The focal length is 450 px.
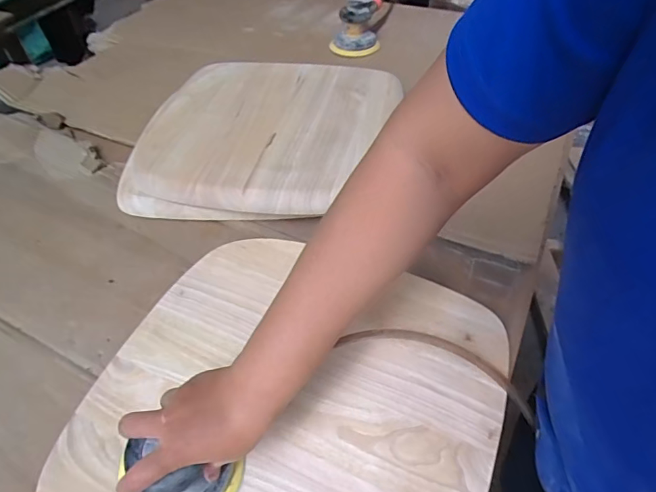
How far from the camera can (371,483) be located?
429mm

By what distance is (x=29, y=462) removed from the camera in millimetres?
493

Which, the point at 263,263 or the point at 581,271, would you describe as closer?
the point at 581,271

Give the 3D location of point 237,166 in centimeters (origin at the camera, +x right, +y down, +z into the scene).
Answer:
(-13.7, -12.0, 68.2)

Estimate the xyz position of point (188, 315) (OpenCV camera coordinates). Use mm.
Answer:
(-173, 87, 559)

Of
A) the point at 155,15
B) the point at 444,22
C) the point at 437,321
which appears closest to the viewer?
the point at 437,321

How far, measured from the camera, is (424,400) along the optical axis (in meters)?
0.474

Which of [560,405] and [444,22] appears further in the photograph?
[444,22]

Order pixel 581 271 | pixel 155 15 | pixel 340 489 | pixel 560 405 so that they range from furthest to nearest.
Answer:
pixel 155 15 > pixel 340 489 > pixel 560 405 > pixel 581 271

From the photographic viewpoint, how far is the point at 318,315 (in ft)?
1.138

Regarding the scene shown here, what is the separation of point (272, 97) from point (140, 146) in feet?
0.799

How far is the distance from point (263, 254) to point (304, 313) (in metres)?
0.267

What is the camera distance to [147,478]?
35.9 cm

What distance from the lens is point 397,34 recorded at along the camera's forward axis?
105.7 cm

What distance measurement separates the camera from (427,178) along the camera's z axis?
1.041 ft

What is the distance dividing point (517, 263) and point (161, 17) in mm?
1149

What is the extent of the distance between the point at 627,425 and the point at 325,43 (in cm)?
101.9

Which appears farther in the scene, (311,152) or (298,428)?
(311,152)

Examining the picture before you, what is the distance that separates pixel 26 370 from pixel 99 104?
59.2 centimetres

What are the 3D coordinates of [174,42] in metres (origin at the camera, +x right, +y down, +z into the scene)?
(-0.378, -0.499, 1.111)

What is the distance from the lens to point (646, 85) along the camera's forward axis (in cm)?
19.6

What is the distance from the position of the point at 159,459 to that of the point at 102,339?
0.276 metres

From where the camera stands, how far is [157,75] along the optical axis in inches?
45.26
